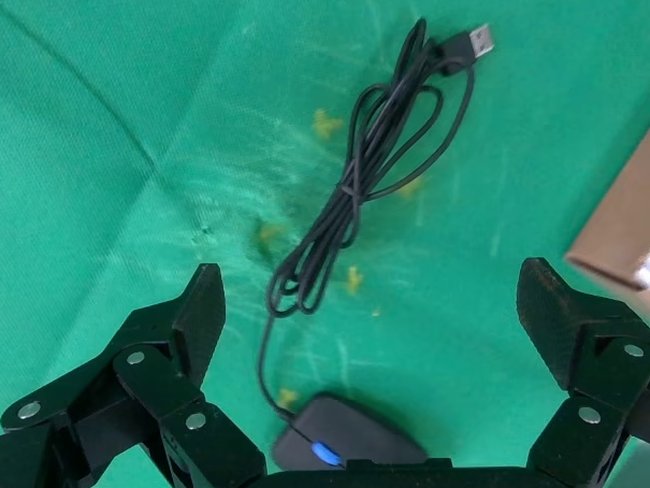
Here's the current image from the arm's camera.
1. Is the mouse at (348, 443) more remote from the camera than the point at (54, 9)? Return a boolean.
true
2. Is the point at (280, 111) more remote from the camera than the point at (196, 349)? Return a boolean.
true
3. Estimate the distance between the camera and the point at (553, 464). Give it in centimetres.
7
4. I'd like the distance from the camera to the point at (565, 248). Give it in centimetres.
30
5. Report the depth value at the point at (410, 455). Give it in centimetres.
31
